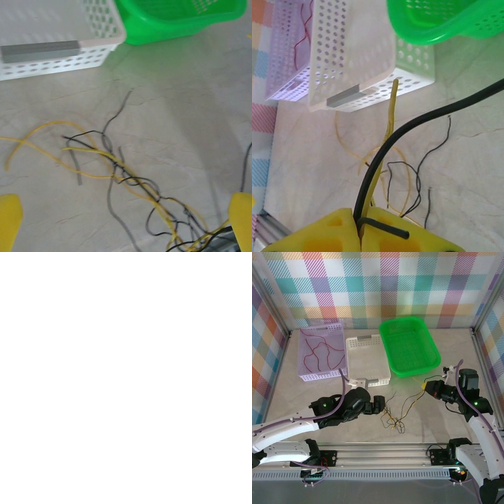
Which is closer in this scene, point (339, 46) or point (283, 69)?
point (339, 46)

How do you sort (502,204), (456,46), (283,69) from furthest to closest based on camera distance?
1. (283,69)
2. (456,46)
3. (502,204)

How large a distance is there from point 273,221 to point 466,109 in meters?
0.618

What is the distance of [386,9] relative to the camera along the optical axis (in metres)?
0.437

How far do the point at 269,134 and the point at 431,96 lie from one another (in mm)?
648

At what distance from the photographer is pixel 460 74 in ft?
1.035

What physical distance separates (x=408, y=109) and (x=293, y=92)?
336 millimetres

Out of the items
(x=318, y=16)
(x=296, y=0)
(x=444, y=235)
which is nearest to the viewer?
(x=444, y=235)

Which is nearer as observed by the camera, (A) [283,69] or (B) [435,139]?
(B) [435,139]

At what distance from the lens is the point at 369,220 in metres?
0.078

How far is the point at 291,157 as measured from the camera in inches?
25.67

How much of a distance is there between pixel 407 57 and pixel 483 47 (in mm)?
85

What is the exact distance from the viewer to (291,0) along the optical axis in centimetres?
72.6

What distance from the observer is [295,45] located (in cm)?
71.1

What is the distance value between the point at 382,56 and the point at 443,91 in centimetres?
14.0

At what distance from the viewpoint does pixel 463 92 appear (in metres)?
0.308

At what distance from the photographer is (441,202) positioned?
0.309m

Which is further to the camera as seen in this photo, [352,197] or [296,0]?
[296,0]

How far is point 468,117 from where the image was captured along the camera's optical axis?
0.981ft

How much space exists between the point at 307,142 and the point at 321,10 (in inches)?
11.35

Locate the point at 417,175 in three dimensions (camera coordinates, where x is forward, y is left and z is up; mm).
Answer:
(341, -50, -64)

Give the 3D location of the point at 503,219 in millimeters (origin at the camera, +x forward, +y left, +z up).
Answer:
(256, -119, -89)

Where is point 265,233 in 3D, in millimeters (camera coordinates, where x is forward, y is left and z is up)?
(717, 323, -309)
